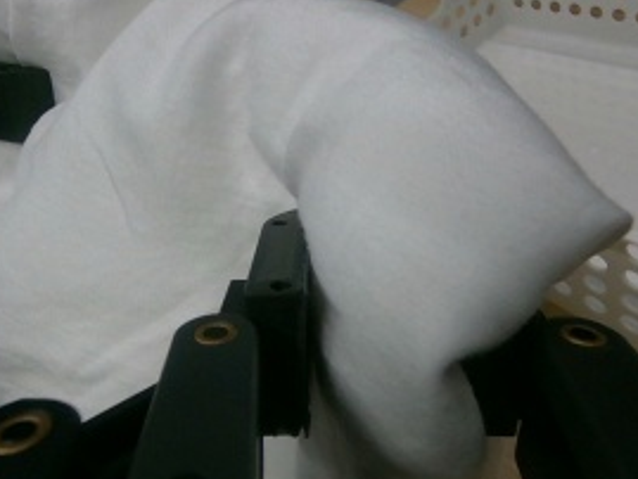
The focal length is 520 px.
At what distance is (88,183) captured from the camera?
4.78 inches

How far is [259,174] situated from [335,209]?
3.0cm

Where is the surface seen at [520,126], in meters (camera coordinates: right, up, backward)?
(0.028, 0.016, -0.071)

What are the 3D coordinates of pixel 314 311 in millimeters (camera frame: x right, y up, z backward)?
(-1, -12, -84)

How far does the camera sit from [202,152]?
0.351ft

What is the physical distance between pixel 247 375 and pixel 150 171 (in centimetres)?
6.6

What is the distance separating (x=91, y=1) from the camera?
149mm

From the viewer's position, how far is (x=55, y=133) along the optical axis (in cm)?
14.3

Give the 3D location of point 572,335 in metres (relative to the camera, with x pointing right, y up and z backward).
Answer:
(0.036, -0.014, -0.074)

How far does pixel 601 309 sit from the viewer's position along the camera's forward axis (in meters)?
0.212

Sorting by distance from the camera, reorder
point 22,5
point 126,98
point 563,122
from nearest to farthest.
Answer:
point 126,98 → point 22,5 → point 563,122

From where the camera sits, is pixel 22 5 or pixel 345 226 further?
pixel 22 5

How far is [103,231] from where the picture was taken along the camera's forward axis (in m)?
0.116

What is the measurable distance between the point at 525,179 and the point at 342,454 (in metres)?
0.052

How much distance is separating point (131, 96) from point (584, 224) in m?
0.098

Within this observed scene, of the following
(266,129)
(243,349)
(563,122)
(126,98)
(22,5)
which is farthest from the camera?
(563,122)

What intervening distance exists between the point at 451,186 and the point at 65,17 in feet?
0.444

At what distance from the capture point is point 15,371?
12.0 cm

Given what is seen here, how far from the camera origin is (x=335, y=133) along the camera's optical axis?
81mm

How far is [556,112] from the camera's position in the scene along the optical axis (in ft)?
1.046

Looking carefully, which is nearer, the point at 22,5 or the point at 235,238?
the point at 235,238

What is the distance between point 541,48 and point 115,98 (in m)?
0.332

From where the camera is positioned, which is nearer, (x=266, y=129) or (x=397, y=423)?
(x=397, y=423)
